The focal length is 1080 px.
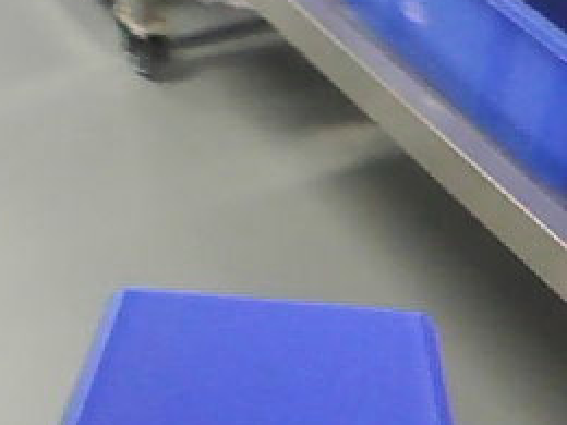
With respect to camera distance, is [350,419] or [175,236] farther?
[175,236]

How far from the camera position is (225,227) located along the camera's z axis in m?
1.674

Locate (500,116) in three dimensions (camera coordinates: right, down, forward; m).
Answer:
(0.233, -0.102, 1.183)

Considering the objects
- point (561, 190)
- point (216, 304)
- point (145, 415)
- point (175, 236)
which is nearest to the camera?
point (145, 415)

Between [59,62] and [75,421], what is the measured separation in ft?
6.340

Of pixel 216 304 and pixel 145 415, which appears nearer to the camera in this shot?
pixel 145 415

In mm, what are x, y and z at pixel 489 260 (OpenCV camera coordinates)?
(314, 74, 1659)

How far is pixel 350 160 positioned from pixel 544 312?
43.8cm

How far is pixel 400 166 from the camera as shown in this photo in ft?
5.983

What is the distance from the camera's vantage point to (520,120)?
1155 millimetres

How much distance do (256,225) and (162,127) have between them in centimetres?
29.7

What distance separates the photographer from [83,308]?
1.511 meters

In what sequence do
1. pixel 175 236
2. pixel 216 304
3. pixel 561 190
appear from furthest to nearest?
pixel 175 236 → pixel 561 190 → pixel 216 304

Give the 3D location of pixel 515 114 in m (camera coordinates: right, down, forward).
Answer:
(0.244, -0.102, 1.159)

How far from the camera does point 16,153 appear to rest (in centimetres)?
177.6

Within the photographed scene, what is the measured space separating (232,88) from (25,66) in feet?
1.237

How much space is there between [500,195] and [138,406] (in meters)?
1.032

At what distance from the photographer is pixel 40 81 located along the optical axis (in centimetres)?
194.1

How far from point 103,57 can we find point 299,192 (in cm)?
51.3

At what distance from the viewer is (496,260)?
65.15 inches

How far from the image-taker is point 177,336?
143 mm

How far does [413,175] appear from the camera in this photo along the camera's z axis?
71.21 inches
